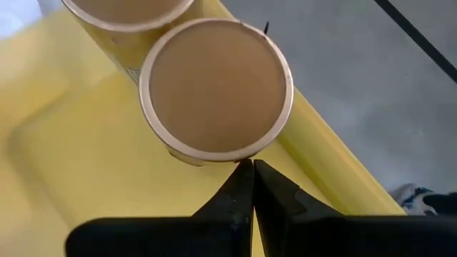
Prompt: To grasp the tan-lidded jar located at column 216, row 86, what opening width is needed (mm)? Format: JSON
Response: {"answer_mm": 60}

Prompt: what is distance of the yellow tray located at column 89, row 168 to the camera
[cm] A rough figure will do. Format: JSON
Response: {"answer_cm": 18}

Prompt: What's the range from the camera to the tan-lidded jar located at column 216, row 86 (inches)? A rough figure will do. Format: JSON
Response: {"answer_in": 4}

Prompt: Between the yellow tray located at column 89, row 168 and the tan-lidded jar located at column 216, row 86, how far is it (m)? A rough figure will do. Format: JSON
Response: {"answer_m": 0.15}

